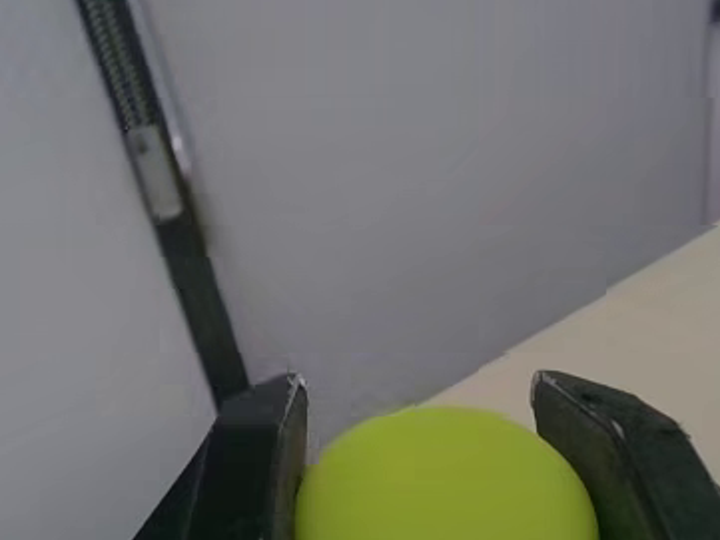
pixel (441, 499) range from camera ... 8 cm
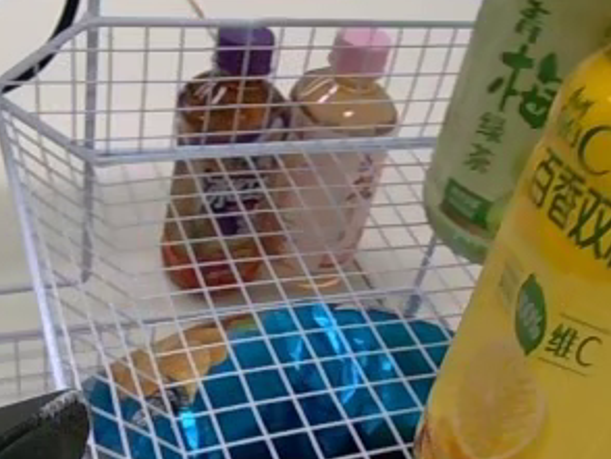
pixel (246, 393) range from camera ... 29 cm
